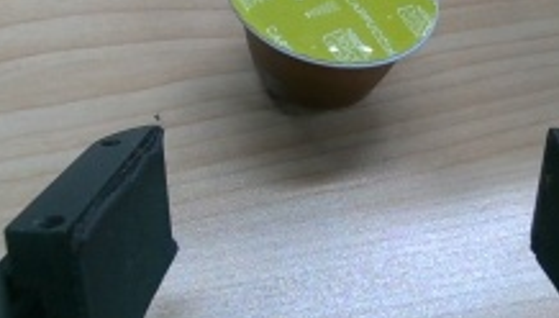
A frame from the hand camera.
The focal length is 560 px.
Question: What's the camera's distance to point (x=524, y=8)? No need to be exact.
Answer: Point (x=524, y=8) sits about 198 mm away.

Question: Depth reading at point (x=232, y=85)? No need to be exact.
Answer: Roughly 165 mm from the viewpoint.

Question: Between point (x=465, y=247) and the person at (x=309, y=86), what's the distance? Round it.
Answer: No person in view, so I can't say.

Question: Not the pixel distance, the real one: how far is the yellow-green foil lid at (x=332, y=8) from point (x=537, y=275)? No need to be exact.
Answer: approx 86 mm

